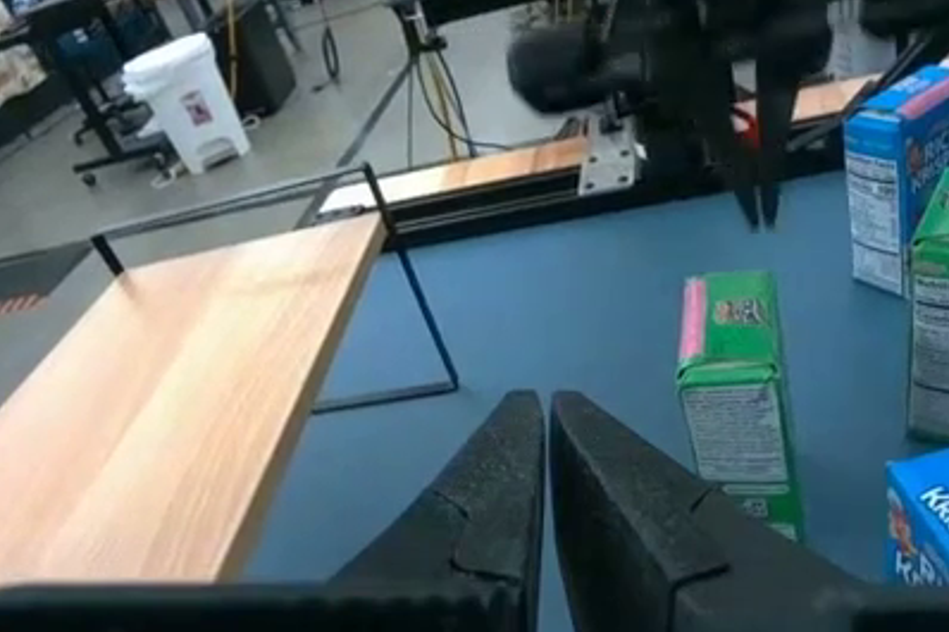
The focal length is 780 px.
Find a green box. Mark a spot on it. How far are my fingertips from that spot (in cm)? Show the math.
Where the fingertips would meet: at (545, 424), depth ≈ 11.0 cm
Green box: at (735, 399), depth ≈ 30.8 cm
Forward = object depth − fingertip depth = 30.8 − 11.0 = 19.8 cm
Right of the fingertips ≈ 9.4 cm
Down from the fingertips ≈ 2.5 cm
Total distance = √(forward² + right² + down²) = √(19.8² + 9.4² + 2.5²) = 22.1 cm
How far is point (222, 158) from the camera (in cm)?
394.2
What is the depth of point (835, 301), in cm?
50.1
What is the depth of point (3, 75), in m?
5.303
